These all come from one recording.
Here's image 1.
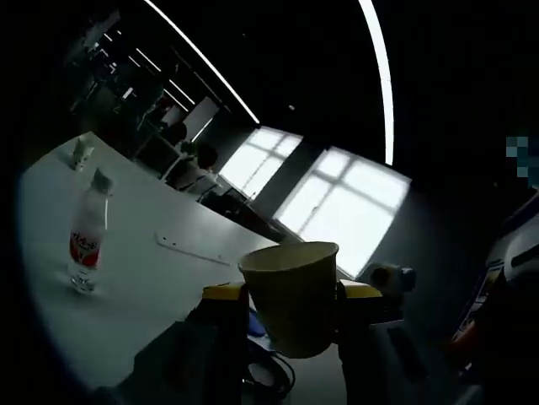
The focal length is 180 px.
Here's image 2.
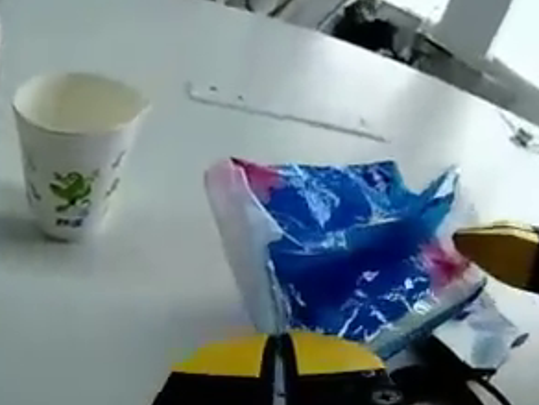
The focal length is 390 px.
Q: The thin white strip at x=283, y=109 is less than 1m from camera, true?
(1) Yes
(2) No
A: (1) Yes
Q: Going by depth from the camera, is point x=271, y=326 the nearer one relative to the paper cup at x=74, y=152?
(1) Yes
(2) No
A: (1) Yes
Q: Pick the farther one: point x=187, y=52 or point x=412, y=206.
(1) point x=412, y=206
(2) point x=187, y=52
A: (2) point x=187, y=52
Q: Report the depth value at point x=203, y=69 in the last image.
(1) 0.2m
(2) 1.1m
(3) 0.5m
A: (3) 0.5m
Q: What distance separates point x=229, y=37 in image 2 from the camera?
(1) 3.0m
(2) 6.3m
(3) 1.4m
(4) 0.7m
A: (4) 0.7m
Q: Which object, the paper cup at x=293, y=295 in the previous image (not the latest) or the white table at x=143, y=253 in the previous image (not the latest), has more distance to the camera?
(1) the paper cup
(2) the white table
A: (2) the white table
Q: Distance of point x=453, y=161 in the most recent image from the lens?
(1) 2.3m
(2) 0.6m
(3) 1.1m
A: (2) 0.6m
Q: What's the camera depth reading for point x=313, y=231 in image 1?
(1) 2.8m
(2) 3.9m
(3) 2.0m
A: (1) 2.8m
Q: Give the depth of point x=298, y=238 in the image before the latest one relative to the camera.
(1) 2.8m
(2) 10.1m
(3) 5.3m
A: (1) 2.8m
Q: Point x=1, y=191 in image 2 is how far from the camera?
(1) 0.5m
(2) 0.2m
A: (2) 0.2m
